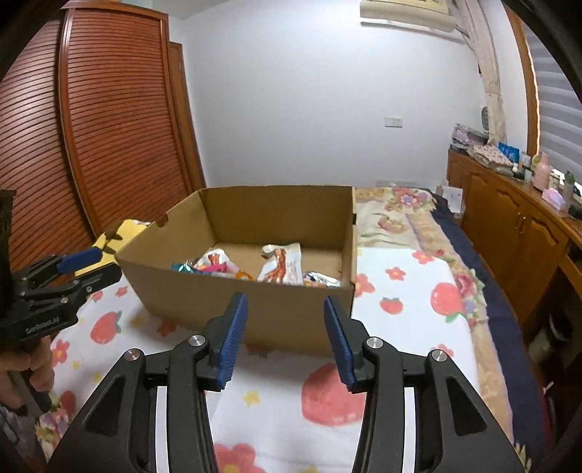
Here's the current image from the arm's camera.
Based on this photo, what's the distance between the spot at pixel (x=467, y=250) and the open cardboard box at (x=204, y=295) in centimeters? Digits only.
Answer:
102.1
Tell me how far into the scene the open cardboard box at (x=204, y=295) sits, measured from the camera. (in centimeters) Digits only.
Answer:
21.6
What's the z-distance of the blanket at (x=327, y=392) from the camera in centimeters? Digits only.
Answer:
19.7
